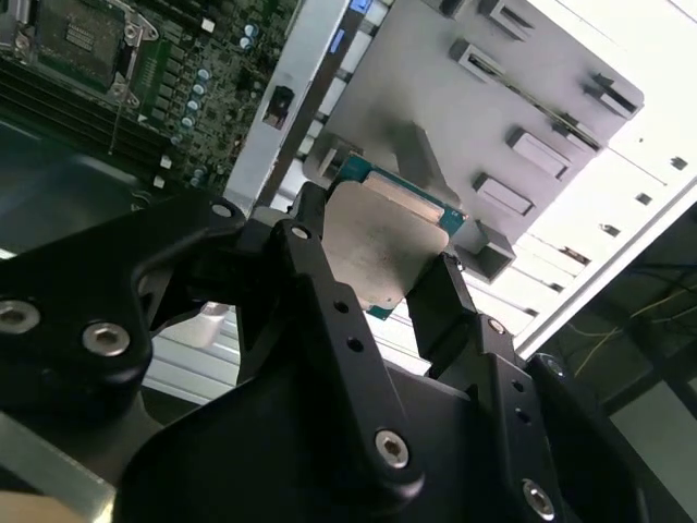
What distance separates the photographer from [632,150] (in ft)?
1.260

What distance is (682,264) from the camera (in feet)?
4.418

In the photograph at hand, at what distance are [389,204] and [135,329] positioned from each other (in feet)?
0.289

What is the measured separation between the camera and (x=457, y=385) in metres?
0.105

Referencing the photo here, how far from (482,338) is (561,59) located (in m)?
0.318

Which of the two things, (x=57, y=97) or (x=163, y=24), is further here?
(x=57, y=97)

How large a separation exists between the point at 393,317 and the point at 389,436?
433mm

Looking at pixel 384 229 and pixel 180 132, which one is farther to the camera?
pixel 180 132

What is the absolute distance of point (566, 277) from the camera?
458mm

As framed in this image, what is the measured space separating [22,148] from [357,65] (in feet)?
0.898

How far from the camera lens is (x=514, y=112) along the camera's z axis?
0.360 meters

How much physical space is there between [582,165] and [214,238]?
1.252 ft

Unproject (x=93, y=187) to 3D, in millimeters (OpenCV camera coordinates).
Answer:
(-205, -58, 345)

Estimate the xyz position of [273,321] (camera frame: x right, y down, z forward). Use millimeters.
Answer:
(-16, 14, 93)

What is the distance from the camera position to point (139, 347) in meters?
0.062

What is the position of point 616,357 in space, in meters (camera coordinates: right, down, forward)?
(1.037, 0.379, 1.639)

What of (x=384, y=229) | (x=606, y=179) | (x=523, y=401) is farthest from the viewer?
(x=606, y=179)

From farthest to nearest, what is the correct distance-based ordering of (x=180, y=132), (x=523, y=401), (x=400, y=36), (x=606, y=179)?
(x=606, y=179), (x=180, y=132), (x=400, y=36), (x=523, y=401)

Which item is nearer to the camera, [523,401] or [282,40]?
[523,401]

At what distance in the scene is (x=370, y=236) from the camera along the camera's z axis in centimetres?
14.1

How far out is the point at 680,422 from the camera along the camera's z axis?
1.573 m

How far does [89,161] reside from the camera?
36.8 cm

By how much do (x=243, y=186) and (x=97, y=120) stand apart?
214 mm
